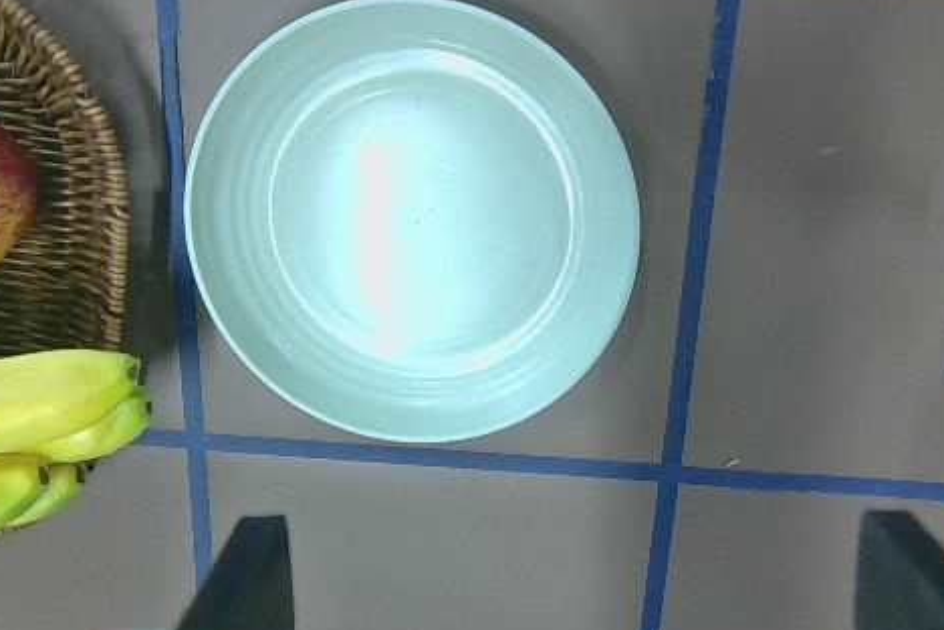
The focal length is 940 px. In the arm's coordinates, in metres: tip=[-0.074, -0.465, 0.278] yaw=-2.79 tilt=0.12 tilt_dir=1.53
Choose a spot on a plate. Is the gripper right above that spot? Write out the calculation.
Plate: at (414, 215)
Spot straight below the gripper: (571, 200)
Gap right in the picture ≈ -0.071 m
Gap up in the picture ≈ -0.007 m
Picture right, in the arm's axes = (cos(yaw), sin(yaw)) = (cos(-2.79), sin(-2.79)) = (-0.939, -0.344)
Picture up, in the arm's axes = (-sin(yaw), cos(yaw)) = (0.344, -0.939)
Move = gap right × picture right + gap up × picture up = -0.071 × (-0.939, -0.344) + (-0.007) × (0.344, -0.939) = (0.064, 0.031) m
New position = tip + move = (-0.074, -0.465) + (0.064, 0.031) = (-0.010, -0.434) m
Length of the move = √(0.064² + 0.031²) = 0.071 m
Lined up (within 0.02 m)? 0.071 ≥ 0.02, so no
